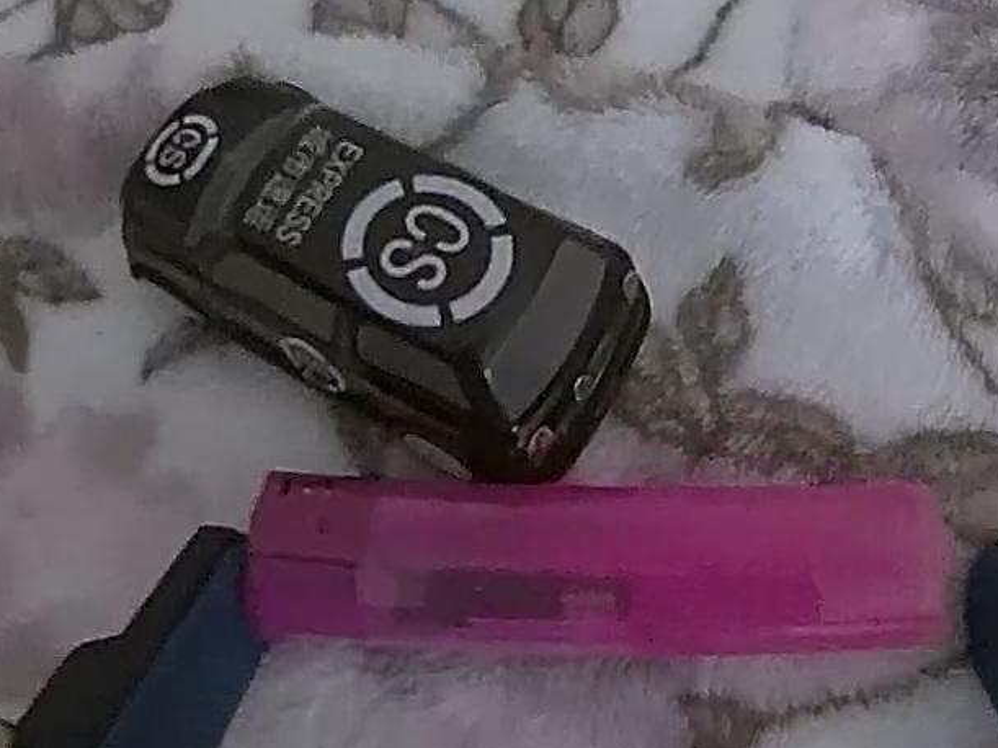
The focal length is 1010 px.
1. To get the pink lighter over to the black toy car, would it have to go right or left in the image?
Left
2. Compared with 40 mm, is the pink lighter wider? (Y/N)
N
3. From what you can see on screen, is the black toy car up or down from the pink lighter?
Up
